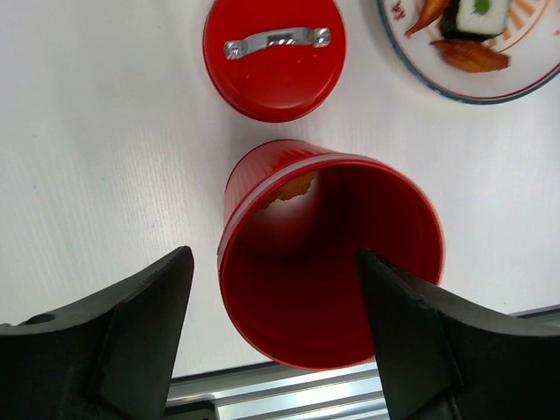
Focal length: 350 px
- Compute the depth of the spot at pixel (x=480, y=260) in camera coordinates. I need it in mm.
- 343 millimetres from the camera.
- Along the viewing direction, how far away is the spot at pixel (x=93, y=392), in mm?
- It's roughly 70 millimetres from the lens.
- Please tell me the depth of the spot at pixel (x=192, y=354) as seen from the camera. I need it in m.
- That's 0.325 metres.
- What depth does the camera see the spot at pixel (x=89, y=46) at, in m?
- Roughly 0.251 metres.
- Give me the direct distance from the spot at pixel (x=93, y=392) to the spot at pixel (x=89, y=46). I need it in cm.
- Estimated: 26.1 centimetres.
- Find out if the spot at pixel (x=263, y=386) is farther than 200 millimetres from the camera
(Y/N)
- Y
